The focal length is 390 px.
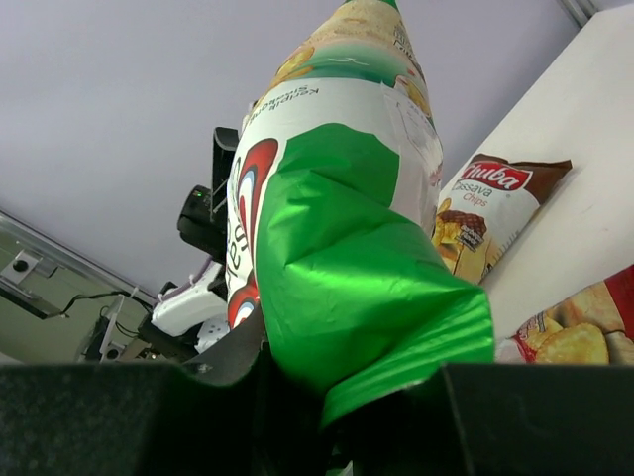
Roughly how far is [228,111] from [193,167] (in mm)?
129

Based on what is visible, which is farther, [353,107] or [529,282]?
[529,282]

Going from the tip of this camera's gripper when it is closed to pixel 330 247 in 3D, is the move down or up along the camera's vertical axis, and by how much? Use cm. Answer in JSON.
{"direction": "up", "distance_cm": 1.8}

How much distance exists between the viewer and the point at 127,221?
30.73 inches

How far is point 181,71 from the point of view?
71.0cm

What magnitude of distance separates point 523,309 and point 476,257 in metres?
0.10

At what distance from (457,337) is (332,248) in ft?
0.10

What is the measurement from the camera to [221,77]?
72.4 centimetres

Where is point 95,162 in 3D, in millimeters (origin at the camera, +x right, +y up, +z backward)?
(-431, 153, -736)

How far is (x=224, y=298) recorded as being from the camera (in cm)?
51.6

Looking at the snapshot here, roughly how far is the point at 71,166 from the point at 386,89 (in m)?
0.78

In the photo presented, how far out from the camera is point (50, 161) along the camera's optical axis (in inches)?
28.44

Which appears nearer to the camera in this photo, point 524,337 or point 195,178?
point 524,337

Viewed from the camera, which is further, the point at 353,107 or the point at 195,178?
the point at 195,178

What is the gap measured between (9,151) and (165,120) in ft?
0.94

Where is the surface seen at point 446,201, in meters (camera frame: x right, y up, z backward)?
(0.199, 0.064, -0.615)

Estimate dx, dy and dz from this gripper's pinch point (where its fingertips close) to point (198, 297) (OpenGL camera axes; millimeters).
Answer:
(-166, -56, -382)

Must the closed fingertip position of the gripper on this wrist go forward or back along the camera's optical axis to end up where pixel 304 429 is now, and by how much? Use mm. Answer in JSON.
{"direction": "back", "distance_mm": 59}

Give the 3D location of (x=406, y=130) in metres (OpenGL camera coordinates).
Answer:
(0.029, 0.037, -0.129)

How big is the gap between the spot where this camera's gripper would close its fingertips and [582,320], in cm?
31.1

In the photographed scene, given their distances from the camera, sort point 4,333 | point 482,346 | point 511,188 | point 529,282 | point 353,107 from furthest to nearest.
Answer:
1. point 4,333
2. point 511,188
3. point 529,282
4. point 353,107
5. point 482,346

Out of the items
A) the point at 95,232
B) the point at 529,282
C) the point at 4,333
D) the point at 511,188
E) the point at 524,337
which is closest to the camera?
the point at 524,337

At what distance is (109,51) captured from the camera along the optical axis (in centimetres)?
68.2

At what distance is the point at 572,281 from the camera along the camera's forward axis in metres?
0.46

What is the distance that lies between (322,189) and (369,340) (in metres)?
0.04

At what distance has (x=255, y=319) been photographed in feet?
0.36

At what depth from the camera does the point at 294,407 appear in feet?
0.29
